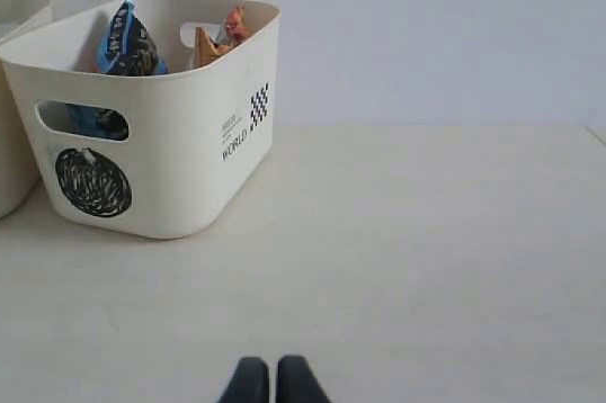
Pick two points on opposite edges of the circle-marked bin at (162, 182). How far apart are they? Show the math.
True size ~ 23.1 cm
Edge pixels: (23, 119), (272, 119)
Size in the image = 272 - 23 = 249 px
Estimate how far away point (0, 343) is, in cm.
37.2
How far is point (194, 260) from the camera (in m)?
0.447
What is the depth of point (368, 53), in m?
0.616
